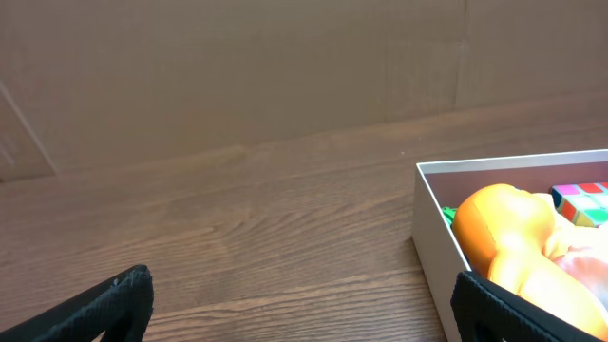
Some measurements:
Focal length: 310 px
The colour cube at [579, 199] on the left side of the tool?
no
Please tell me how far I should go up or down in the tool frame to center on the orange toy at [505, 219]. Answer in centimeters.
6 centimeters down
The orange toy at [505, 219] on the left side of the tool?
no
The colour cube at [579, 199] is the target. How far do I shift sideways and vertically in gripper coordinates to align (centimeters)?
25 centimeters to the right and 7 centimeters down
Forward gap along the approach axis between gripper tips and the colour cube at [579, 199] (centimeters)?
17 centimeters
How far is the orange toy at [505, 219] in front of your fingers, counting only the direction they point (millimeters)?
115 millimeters
